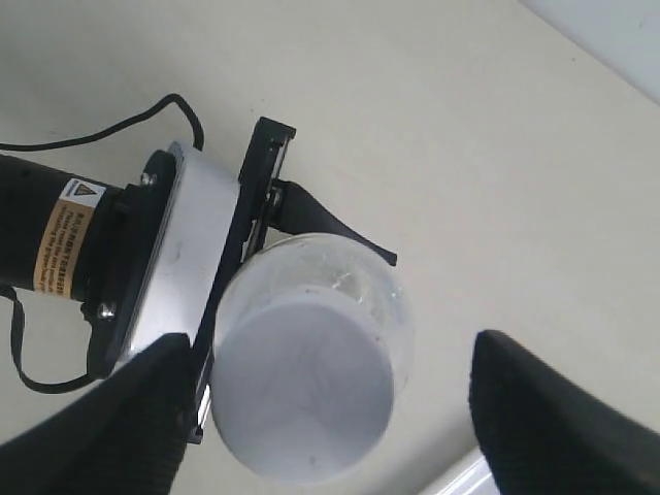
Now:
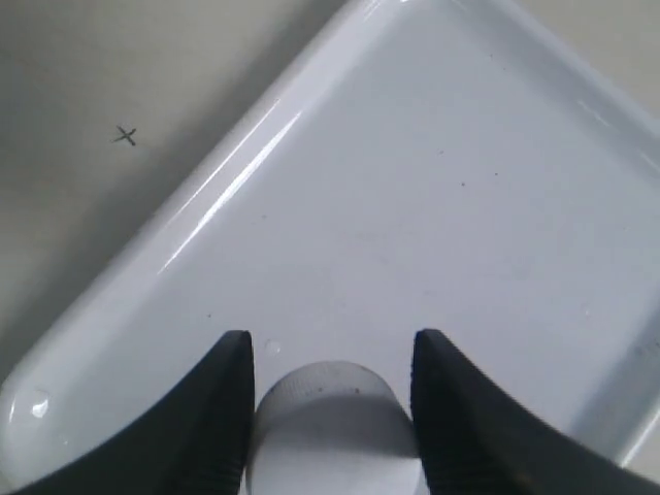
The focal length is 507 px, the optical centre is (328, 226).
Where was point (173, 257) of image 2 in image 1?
out of view
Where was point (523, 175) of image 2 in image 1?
out of view
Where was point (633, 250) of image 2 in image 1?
out of view
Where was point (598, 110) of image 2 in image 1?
out of view
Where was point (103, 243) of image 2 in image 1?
out of view
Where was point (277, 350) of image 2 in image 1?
out of view
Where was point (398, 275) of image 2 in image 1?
out of view
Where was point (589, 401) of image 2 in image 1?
out of view
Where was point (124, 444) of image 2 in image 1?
on the gripper
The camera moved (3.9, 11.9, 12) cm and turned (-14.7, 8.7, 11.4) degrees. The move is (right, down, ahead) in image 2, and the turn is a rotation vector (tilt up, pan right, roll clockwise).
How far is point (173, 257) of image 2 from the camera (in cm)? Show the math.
In image 1: out of view, so can't triangulate
Estimated depth ≈ 19.8 cm
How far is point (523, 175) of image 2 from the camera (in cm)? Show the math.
In image 1: out of view, so can't triangulate
Estimated depth ≈ 21.1 cm
